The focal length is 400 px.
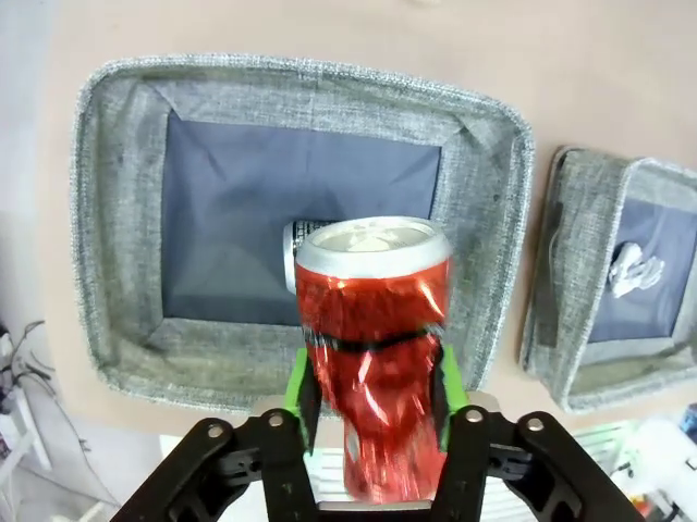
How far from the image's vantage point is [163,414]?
336 mm

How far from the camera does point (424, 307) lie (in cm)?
11.7

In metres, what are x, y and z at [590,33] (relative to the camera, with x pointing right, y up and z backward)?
(0.224, 0.221, -0.275)

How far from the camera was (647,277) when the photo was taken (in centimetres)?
30.4

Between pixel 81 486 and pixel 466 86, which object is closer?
pixel 466 86

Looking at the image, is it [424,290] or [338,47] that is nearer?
[424,290]

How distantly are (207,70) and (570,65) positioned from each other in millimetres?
299

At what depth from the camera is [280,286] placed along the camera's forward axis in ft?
1.010

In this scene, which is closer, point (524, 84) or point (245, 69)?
point (245, 69)

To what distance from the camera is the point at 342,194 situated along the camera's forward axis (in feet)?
0.957

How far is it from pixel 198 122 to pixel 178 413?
265 mm

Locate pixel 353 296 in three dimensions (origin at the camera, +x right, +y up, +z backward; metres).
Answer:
(0.000, -0.008, -0.115)

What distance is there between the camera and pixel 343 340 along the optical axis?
0.393 feet

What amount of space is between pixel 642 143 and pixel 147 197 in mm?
458

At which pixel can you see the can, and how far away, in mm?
(373, 315), 116 mm

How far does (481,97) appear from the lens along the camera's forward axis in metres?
0.211

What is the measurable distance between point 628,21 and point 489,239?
0.296m

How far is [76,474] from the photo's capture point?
1410 millimetres
